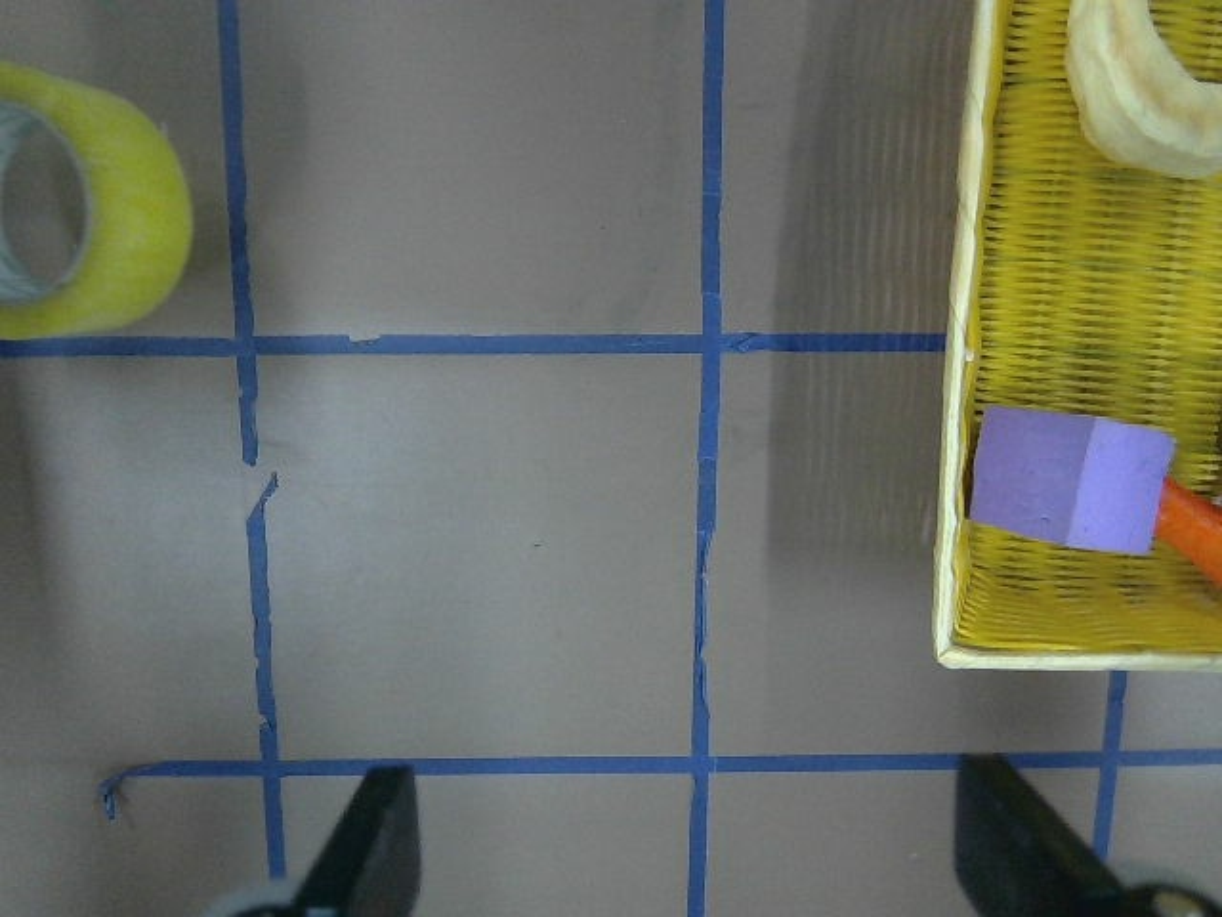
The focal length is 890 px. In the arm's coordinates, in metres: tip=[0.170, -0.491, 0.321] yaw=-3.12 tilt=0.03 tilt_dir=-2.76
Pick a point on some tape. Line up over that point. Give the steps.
Tape: at (128, 262)
Where the gripper would land: (627, 513)
Gap right in the image ≈ -0.212 m
Gap up in the image ≈ 0.126 m
Image right, in the arm's axes = (cos(yaw), sin(yaw)) = (cos(-3.12), sin(-3.12)) = (-1.000, -0.022)
Image up, in the arm's axes = (-sin(yaw), cos(yaw)) = (0.022, -1.000)
Move = gap right · image right + gap up · image up = -0.212 · (-1.000, -0.022) + 0.126 · (0.022, -1.000) = (0.215, -0.121) m
Goal = tip + move = (0.170, -0.491) + (0.215, -0.121) = (0.385, -0.612) m
Distance to move = √(0.215² + (-0.121)²) = 0.247 m
Lined up before moving (within 0.02 m)? 0.247 ≥ 0.02, so no
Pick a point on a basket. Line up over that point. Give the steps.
Basket: at (1089, 258)
Where the gripper would land: (627, 513)
Gap right in the image ≈ 0.239 m
Gap up in the image ≈ 0.128 m
Image right, in the arm's axes = (cos(yaw), sin(yaw)) = (cos(-3.12), sin(-3.12)) = (-1.000, -0.022)
Image up, in the arm's axes = (-sin(yaw), cos(yaw)) = (0.022, -1.000)
Move = gap right · image right + gap up · image up = 0.239 · (-1.000, -0.022) + 0.128 · (0.022, -1.000) = (-0.236, -0.133) m
Goal = tip + move = (0.170, -0.491) + (-0.236, -0.133) = (-0.066, -0.624) m
Distance to move = √((-0.236)² + (-0.133)²) = 0.271 m
Lined up before moving (within 0.02 m)? 0.271 ≥ 0.02, so no
